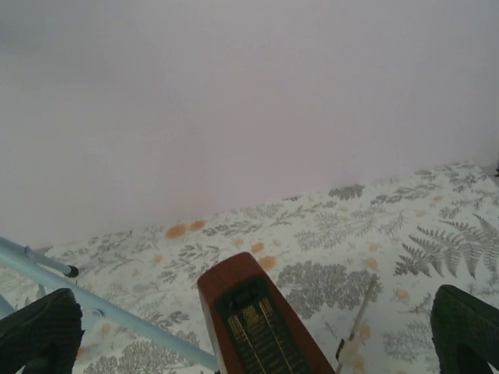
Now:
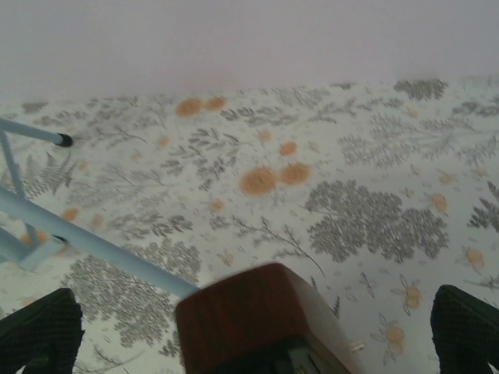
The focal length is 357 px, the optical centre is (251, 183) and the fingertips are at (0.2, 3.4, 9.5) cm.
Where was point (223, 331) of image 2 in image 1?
[224, 281]
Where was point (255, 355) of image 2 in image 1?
[241, 285]
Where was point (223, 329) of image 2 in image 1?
[224, 280]
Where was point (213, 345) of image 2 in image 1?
[220, 287]
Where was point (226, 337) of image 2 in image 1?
[226, 282]
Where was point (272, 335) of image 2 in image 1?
[248, 276]
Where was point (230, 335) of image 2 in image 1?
[228, 281]
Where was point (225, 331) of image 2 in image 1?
[225, 280]
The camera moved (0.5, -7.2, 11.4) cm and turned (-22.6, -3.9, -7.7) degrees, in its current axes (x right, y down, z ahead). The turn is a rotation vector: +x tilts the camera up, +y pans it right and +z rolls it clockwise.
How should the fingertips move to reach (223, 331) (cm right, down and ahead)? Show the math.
Match in image 1: (224, 281)
Lens distortion: small
With the camera's turn undone = (224, 281) rotated by (22.6, 3.9, 7.7) degrees = (246, 135)
Shift in y = 135 - 331 = -196 px
Pixels from centre = 135 - 183 = -48 px
Depth = (focal length × move down - pixels from centre × move ahead) / shift = (357 × (-7.2) - (-48) × 11.4) / (-196) = (-2570.4 - (-547.2)) / (-196) = -2023.2 / (-196) = 10.3 cm
Right of the camera = (x - centre x) × depth / focal length = (223 - 251) × 10.3 / 357 = -0.8 cm
Down from the camera = (y - centre y) × depth / focal length = (331 - 183) × 10.3 / 357 = 4.3 cm
From the fingertips = (right, down, depth) - fingertips = (-0.8, 4.3, 10.3) - (0.2, 3.4, 9.5) = (-1.0, 0.9, 0.8) cm
Would the fingertips close on that exact spot? maybe
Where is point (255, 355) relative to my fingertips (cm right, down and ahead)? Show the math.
Match in image 1: (241, 285)
Lens distortion: small
With the camera's turn undone = (241, 285) rotated by (22.6, 3.9, 7.7) degrees = (262, 141)
Shift in y = 141 - 355 = -214 px
Pixels from centre = 141 - 183 = -42 px
Depth = (focal length × move down - pixels from centre × move ahead) / shift = (357 × (-7.2) - (-42) × 11.4) / (-214) = (-2570.4 - (-478.8)) / (-214) = -2091.6 / (-214) = 9.8 cm
Right of the camera = (x - centre x) × depth / focal length = (255 - 251) × 9.8 / 357 = 0.1 cm
Down from the camera = (y - centre y) × depth / focal length = (355 - 183) × 9.8 / 357 = 4.7 cm
From the fingertips = (right, down, depth) - fingertips = (0.1, 4.7, 9.8) - (0.2, 3.4, 9.5) = (-0.1, 1.3, 0.3) cm
Would the fingertips close on that exact spot? maybe
